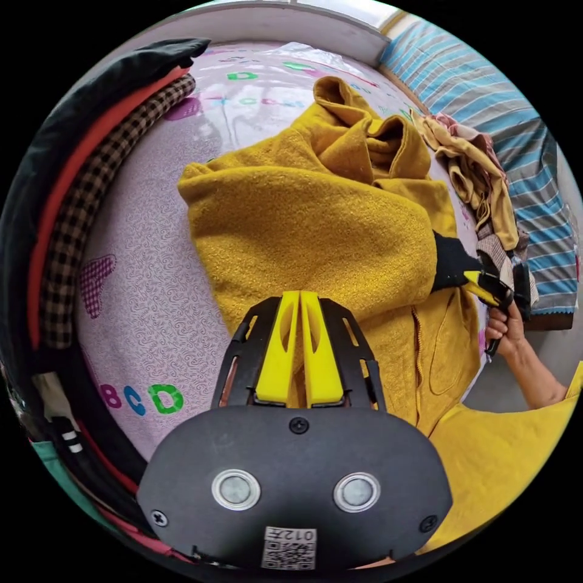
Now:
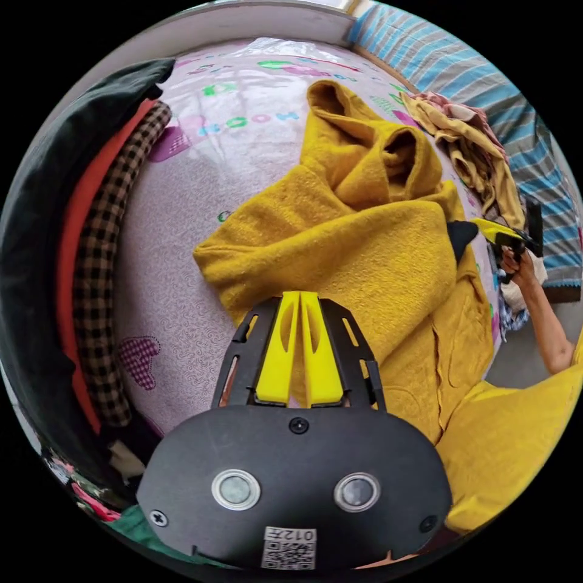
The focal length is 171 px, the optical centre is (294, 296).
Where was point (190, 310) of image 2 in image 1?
[154, 233]
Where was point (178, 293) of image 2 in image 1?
[149, 217]
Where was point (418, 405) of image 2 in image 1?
[392, 404]
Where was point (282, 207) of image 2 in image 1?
[265, 157]
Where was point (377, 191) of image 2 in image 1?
[358, 158]
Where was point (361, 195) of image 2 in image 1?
[341, 160]
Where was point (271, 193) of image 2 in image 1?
[258, 145]
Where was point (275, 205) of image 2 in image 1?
[258, 154]
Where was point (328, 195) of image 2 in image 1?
[308, 151]
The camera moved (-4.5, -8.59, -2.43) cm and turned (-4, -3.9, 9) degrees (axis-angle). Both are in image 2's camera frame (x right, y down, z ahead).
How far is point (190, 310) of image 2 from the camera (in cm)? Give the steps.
Match in image 1: (154, 233)
Lens distortion: too large to triangulate
Estimated depth ≈ 20.5 cm
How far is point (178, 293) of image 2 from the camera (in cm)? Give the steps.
Match in image 1: (149, 217)
Lens distortion: too large to triangulate
Estimated depth ≈ 20.1 cm
